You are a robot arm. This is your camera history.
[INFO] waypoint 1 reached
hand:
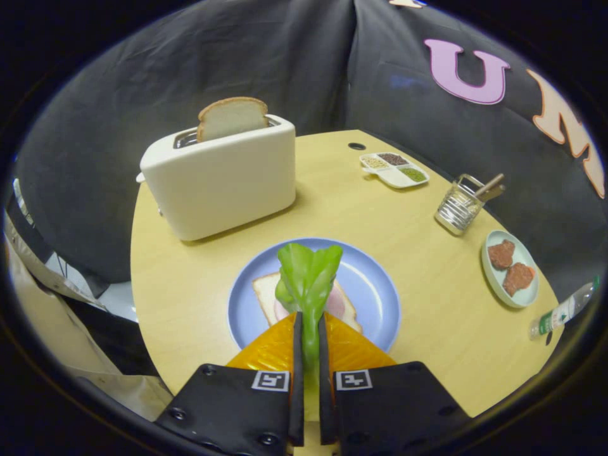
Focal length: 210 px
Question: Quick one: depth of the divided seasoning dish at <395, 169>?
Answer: About 17.9 inches

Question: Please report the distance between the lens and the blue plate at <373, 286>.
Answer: About 9.6 inches

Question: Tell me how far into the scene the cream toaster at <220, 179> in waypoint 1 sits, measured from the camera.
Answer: About 9.2 inches

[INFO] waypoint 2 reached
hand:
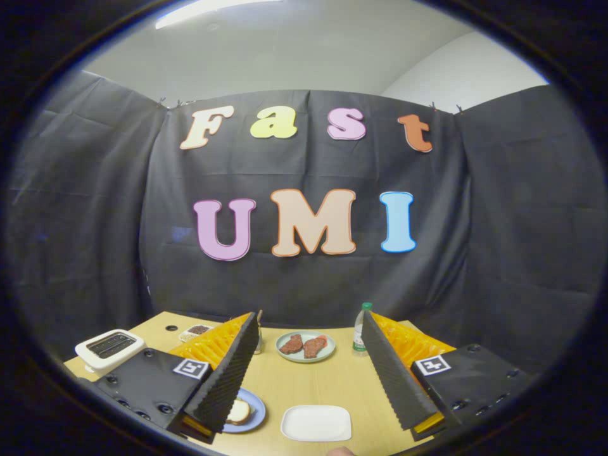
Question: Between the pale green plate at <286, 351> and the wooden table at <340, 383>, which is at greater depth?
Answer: The pale green plate

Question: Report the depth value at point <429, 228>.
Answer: About 32.1 inches

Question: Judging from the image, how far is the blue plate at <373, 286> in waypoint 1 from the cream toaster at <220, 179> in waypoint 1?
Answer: About 9.6 inches

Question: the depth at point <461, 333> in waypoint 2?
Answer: About 28.3 inches

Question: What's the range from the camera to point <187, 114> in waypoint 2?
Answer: About 33.6 inches

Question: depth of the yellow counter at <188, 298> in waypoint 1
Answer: About 9.2 inches

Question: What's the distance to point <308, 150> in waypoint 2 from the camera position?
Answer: About 32.9 inches

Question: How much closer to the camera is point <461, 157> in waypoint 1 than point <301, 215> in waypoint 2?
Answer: 14.8 inches

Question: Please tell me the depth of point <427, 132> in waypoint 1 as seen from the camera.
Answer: About 20.4 inches

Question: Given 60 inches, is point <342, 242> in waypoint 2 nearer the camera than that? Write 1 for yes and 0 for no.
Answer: 1

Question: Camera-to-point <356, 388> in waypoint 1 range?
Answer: About 2.0 inches

